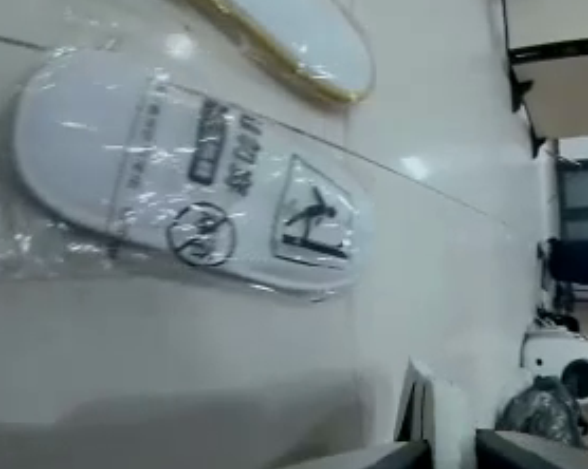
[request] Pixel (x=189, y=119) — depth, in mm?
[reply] 185 mm
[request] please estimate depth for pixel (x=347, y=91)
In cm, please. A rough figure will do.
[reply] 29 cm
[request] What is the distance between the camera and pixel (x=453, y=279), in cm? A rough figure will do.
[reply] 50 cm
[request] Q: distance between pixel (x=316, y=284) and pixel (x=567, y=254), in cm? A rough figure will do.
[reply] 205 cm
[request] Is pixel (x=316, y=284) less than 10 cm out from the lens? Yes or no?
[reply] no
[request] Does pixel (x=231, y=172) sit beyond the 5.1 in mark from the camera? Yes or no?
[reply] yes
